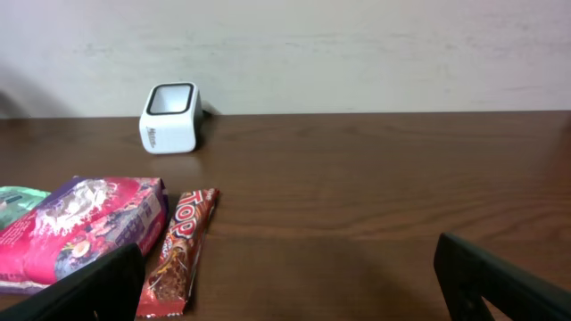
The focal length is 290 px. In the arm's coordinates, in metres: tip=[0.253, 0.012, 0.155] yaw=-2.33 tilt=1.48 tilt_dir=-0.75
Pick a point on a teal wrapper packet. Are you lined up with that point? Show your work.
Teal wrapper packet: pixel (20, 199)
Where the gripper would land if lowered straight down: below the picture
Gap right in the picture ≈ -0.308 m
Gap up in the picture ≈ 0.197 m
Picture right, in the arm's axes = (cos(yaw), sin(yaw)) = (cos(-2.33), sin(-2.33)) = (-0.688, -0.725)
Picture up, in the arm's axes = (-sin(yaw), cos(yaw)) = (0.725, -0.688)
Move = gap right * picture right + gap up * picture up = -0.308 * (-0.688, -0.725) + 0.197 * (0.725, -0.688) = (0.355, 0.088) m
New position = tip + move = (0.253, 0.012) + (0.355, 0.088) = (0.608, 0.100) m
Distance to move = sqrt(0.355^2 + 0.088^2) = 0.366 m
Lined up (within 0.02 m)? 0.366 >= 0.02, so no
